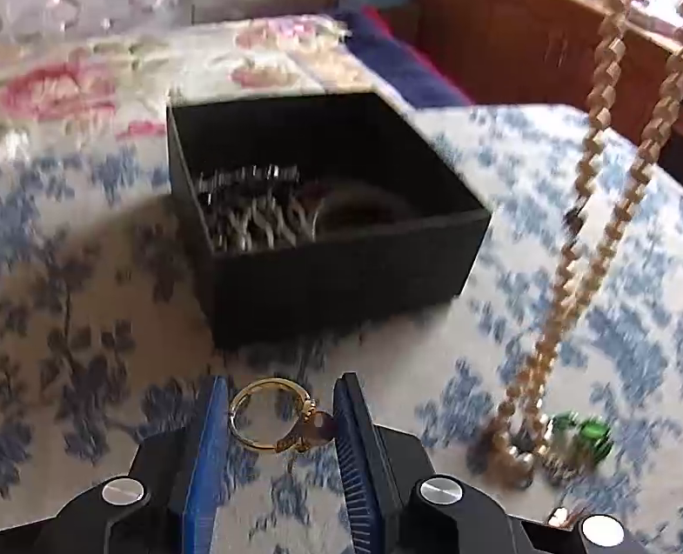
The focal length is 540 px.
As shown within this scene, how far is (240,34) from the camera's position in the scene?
4.237ft

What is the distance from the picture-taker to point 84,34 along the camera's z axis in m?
1.744

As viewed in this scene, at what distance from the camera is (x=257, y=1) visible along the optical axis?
197.0cm

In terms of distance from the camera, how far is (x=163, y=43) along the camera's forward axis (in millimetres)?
1195

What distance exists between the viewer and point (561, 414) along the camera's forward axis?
0.754 feet

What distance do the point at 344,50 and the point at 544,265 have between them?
115.2 cm

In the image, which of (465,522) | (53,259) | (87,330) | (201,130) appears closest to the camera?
(465,522)

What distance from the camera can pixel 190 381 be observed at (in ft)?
0.706

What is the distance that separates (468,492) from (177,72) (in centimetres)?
118.6

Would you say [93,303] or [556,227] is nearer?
[93,303]

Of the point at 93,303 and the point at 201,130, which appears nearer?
the point at 93,303

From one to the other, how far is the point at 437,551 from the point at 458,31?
1.930 meters

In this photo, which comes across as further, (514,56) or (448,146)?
(514,56)

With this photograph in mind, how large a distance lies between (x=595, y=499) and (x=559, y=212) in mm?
209

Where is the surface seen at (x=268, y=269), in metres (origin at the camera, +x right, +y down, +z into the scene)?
(-0.028, -0.003, 0.203)

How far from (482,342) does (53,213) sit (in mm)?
246

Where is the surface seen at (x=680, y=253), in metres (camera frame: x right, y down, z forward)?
(0.256, -0.015, 0.344)

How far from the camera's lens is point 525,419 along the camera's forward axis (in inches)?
8.62

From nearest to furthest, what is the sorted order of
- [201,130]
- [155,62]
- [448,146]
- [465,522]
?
1. [465,522]
2. [201,130]
3. [448,146]
4. [155,62]

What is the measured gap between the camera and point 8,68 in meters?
1.038

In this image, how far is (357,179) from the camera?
32.3 cm

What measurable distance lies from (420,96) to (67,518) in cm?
118.2

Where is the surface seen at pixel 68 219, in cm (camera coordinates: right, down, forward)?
(-15.5, -3.2, 27.5)
